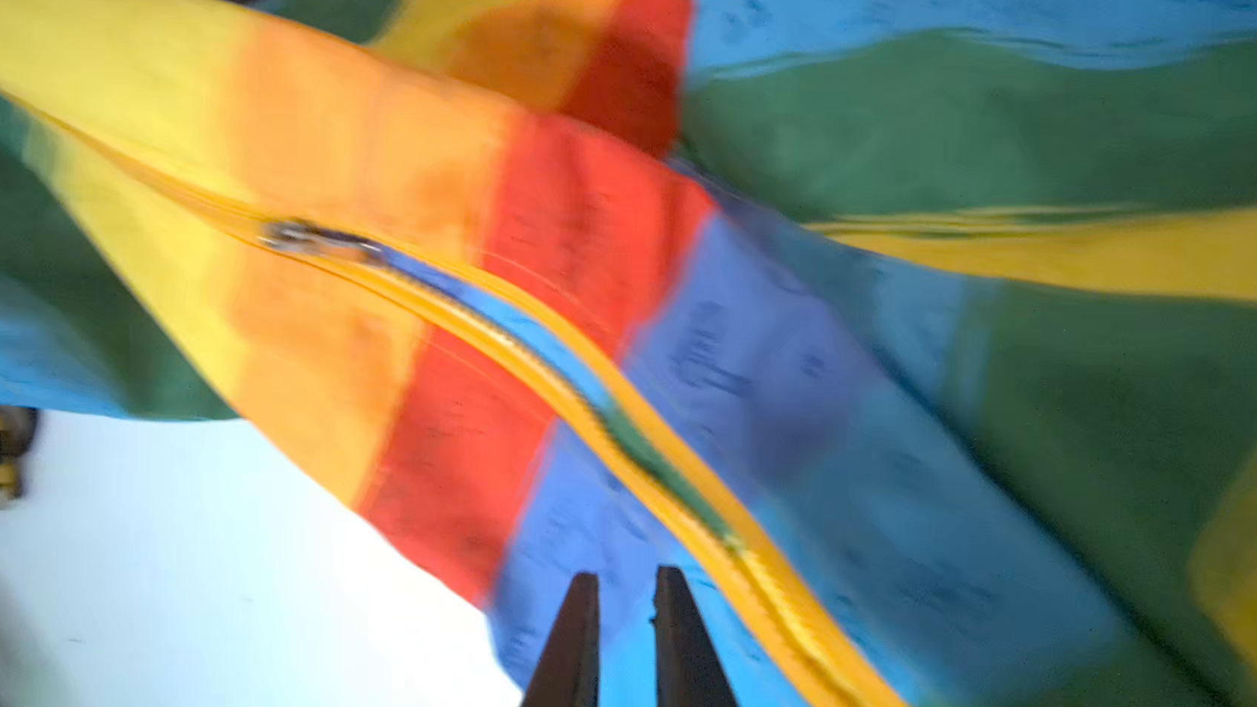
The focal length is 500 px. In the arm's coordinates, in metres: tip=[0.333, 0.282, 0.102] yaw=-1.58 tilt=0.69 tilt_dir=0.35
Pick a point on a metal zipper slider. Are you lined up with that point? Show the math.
Metal zipper slider: pixel (296, 237)
Going straight down, the gripper lands at: (668, 534)
Gap right in the picture ≈ -0.107 m
Gap up in the picture ≈ 0.081 m
Picture right, in the arm's axes = (cos(yaw), sin(yaw)) = (cos(-1.58), sin(-1.58)) = (-0.009, -1.000)
Picture up, in the arm's axes = (-sin(yaw), cos(yaw)) = (1.000, -0.009)
Move = gap right × picture right + gap up × picture up = -0.107 × (-0.009, -1.000) + 0.081 × (1.000, -0.009) = (0.082, 0.106) m
Target = tip + move = (0.333, 0.282) + (0.082, 0.106) = (0.415, 0.388) m
Distance to move = √(0.082² + 0.106²) = 0.134 m
Lined up (within 0.02 m)? 0.134 ≥ 0.02, so no
